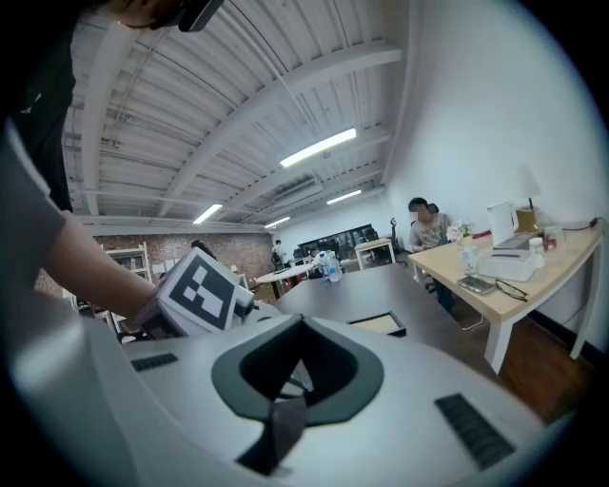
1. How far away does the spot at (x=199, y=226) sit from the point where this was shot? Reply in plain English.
Relative to the camera, the spot at (x=199, y=226) sits at a depth of 3.96 metres.
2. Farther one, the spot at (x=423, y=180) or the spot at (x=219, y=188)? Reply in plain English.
Of the spot at (x=423, y=180) and the spot at (x=219, y=188), the one sitting further away is the spot at (x=219, y=188).
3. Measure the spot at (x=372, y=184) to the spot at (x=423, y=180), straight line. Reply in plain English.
The Euclidean distance from the spot at (x=372, y=184) to the spot at (x=423, y=180) measures 2.77 metres.
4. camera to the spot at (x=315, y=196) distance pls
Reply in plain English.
Relative to the camera, the spot at (x=315, y=196) sits at a depth of 4.78 metres.
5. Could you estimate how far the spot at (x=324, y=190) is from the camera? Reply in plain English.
The picture puts the spot at (x=324, y=190) at a depth of 4.63 metres.
